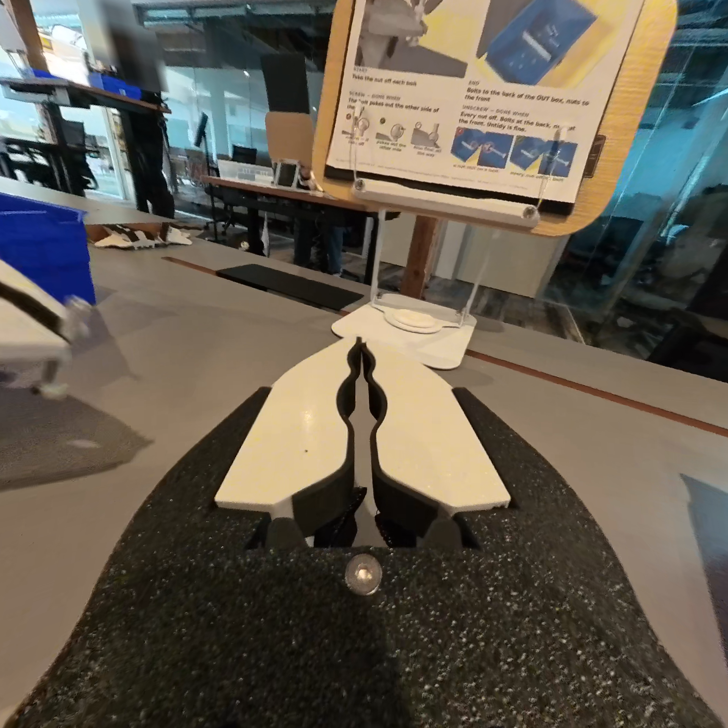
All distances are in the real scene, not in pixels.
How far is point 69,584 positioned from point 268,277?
19.42 inches

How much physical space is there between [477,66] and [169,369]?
442mm

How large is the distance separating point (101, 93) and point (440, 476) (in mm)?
3459

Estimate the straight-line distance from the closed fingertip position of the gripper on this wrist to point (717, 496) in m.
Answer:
0.31

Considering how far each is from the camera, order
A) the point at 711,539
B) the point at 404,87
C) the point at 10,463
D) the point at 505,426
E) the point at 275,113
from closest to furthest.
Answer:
the point at 505,426 → the point at 10,463 → the point at 711,539 → the point at 404,87 → the point at 275,113

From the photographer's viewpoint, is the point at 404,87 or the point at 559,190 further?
the point at 404,87

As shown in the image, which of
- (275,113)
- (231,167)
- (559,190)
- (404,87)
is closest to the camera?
(559,190)

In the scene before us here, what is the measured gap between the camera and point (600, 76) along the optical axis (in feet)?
1.00

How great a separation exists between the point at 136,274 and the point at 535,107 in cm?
57.0

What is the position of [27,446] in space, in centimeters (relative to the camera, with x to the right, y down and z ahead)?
(-21.0, 5.2, 19.0)

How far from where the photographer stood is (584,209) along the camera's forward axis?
0.33 meters

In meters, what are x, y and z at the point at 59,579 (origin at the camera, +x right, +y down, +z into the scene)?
(-0.135, 0.095, 0.135)

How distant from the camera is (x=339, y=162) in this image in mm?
371

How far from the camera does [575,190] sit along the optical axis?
0.32 m

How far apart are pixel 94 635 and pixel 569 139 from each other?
0.46 meters

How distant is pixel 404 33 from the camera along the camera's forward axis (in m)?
0.34

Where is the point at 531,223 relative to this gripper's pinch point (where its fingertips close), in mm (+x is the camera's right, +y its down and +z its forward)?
(183, -144, 191)

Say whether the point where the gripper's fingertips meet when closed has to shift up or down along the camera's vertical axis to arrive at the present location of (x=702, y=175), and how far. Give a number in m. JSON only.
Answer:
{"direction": "up", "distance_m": 1.619}

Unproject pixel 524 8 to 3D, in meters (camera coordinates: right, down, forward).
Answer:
(0.161, -0.358, 0.307)

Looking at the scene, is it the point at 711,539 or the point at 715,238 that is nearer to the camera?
the point at 711,539

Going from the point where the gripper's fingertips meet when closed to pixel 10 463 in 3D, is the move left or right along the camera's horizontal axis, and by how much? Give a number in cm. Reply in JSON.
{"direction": "left", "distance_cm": 20.7}

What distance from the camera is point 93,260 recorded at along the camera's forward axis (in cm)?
50.2

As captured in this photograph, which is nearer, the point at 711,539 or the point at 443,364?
the point at 711,539

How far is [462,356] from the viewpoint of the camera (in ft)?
1.23

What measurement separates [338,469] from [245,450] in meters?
0.02

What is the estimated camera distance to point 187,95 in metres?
4.20

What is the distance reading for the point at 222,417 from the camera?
0.23m
